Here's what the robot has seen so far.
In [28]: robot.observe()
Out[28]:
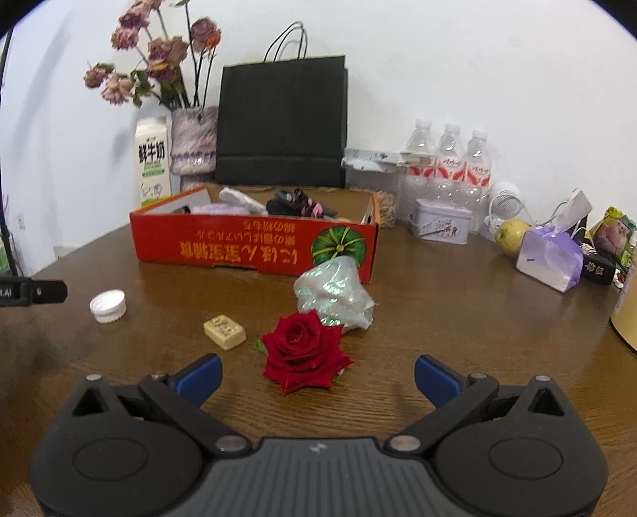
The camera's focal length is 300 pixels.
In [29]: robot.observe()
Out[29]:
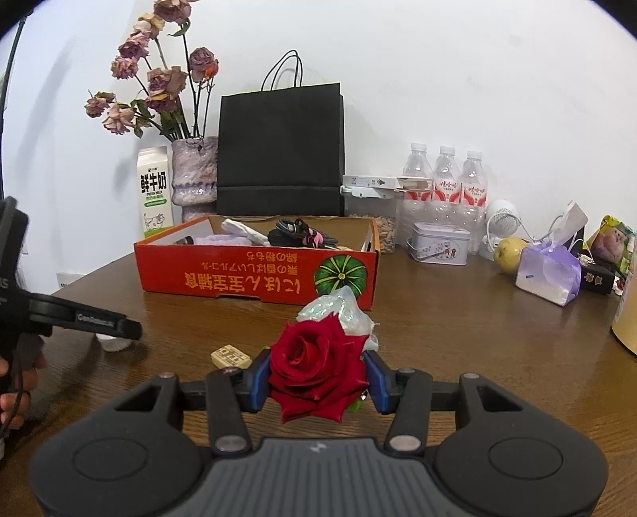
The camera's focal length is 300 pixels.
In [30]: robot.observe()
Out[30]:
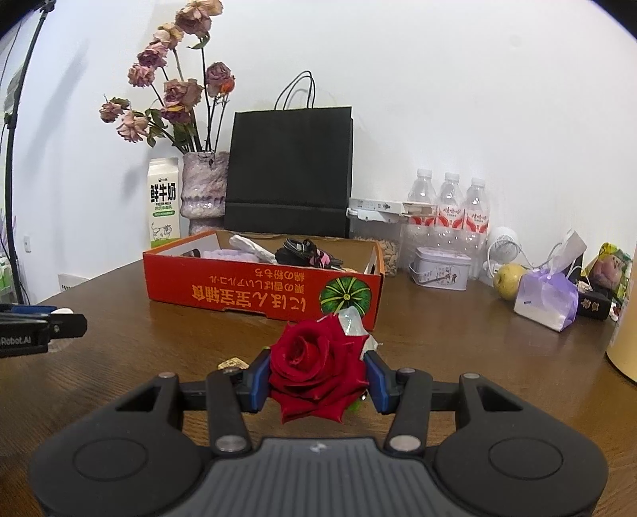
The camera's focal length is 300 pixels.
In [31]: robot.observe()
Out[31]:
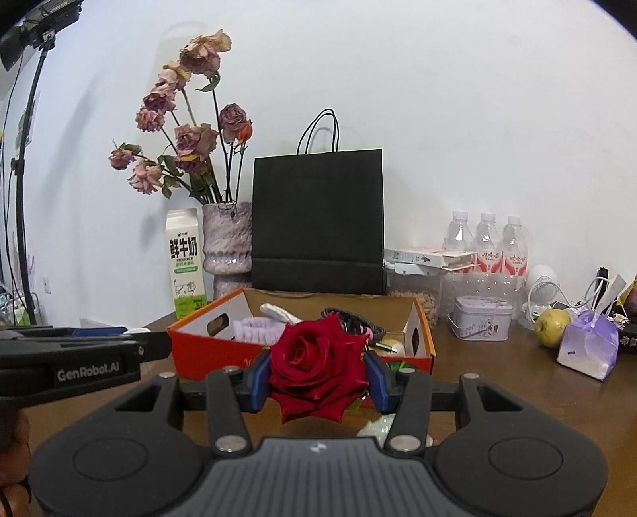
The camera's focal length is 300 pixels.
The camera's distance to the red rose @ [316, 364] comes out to 12.3 cm.
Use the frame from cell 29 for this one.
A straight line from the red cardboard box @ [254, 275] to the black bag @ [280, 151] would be 29.8 cm long.
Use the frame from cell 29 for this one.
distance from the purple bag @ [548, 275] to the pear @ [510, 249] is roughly 9.7 cm
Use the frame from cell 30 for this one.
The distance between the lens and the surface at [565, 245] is 34.0 cm.
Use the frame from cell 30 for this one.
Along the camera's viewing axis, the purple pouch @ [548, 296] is 36.6 cm out.
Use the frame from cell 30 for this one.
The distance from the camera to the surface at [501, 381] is 24.8 cm.
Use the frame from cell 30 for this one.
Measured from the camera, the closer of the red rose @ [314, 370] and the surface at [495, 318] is the red rose @ [314, 370].
